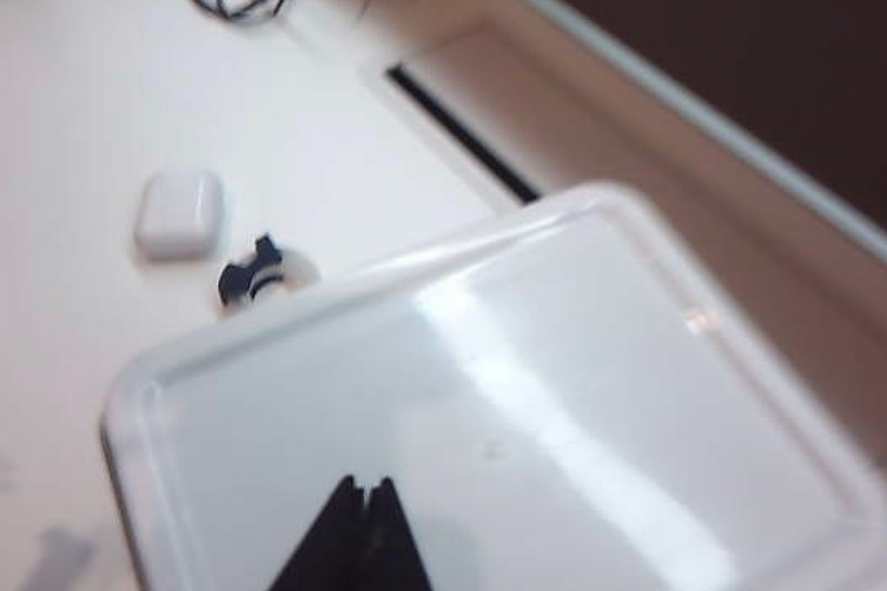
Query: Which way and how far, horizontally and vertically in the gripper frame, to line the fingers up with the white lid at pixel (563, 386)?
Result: right by 0.040 metres, then down by 0.061 metres
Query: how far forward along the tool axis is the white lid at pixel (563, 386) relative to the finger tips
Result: ~0.085 metres
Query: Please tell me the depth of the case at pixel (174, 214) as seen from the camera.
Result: ~0.409 metres
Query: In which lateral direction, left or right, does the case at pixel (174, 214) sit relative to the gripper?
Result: left
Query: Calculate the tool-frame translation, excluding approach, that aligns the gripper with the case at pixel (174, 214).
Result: left by 0.141 metres, then down by 0.131 metres
